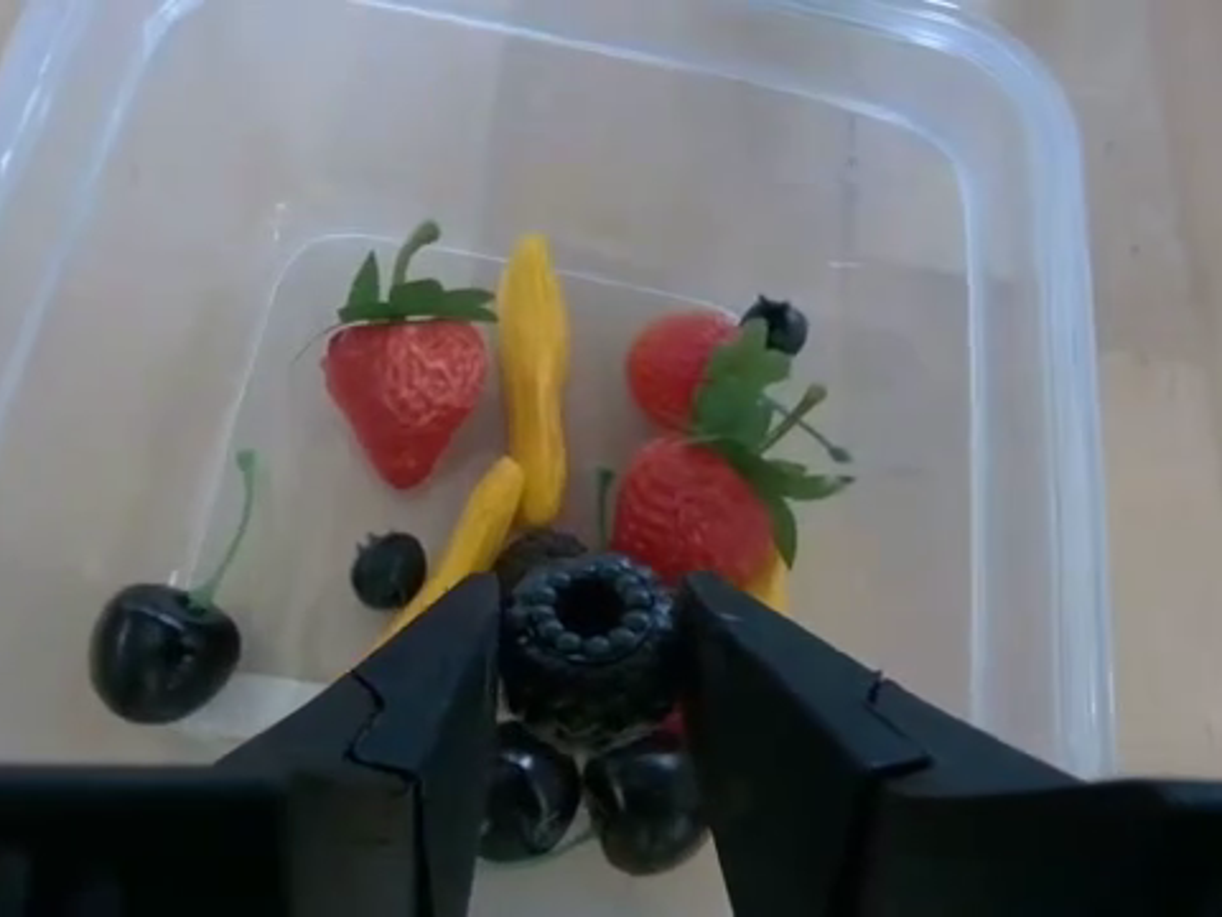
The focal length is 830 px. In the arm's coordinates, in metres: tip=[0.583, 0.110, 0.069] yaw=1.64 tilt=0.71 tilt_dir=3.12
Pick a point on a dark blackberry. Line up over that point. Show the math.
Dark blackberry: at (591, 632)
Where the gripper would land: (593, 611)
Gap right in the picture ≈ -0.001 m
Gap up in the picture ≈ -0.004 m
Picture right, in the arm's axes = (cos(yaw), sin(yaw)) = (cos(1.64), sin(1.64)) = (-0.069, 0.998)
Picture up, in the arm's axes = (-sin(yaw), cos(yaw)) = (-0.998, -0.069)
Move = gap right * picture right + gap up * picture up = -0.001 * (-0.069, 0.998) + (-0.004) * (-0.998, -0.069) = (0.004, -0.001) m
New position = tip + move = (0.583, 0.110) + (0.004, -0.001) = (0.587, 0.109) m
Length of the move = sqrt(0.004^2 + (-0.001)^2) = 0.004 m
Lined up before the move (within 0.02 m)? 0.004 < 0.02, so yes
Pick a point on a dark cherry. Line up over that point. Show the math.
Dark cherry: at (164, 648)
Where the gripper would land: (593, 611)
Gap right in the picture ≈ -0.069 m
Gap up in the picture ≈ 0.000 m
Picture right, in the arm's axes = (cos(yaw), sin(yaw)) = (cos(1.64), sin(1.64)) = (-0.069, 0.998)
Picture up, in the arm's axes = (-sin(yaw), cos(yaw)) = (-0.998, -0.069)
Move = gap right * picture right + gap up * picture up = -0.069 * (-0.069, 0.998) + 0.000 * (-0.998, -0.069) = (0.005, -0.069) m
New position = tip + move = (0.583, 0.110) + (0.005, -0.069) = (0.588, 0.041) m
Length of the move = sqrt(0.005^2 + (-0.069)^2) = 0.069 m
Lined up before the move (within 0.02 m)? 0.069 >= 0.02, so no
